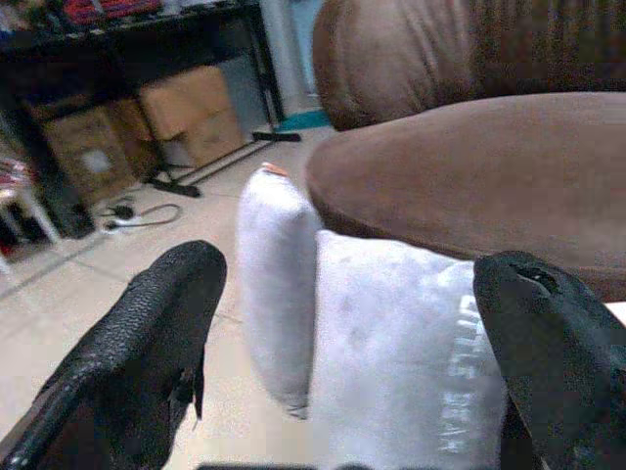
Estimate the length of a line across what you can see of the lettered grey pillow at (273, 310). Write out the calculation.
True span ≈ 39.9 cm
Endpoints: (268, 390), (283, 175)
Span in pixels = √((283 − 268)² + (390 − 175)²) = 216 px
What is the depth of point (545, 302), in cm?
7.3
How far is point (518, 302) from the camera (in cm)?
8.1
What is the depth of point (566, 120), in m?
0.543
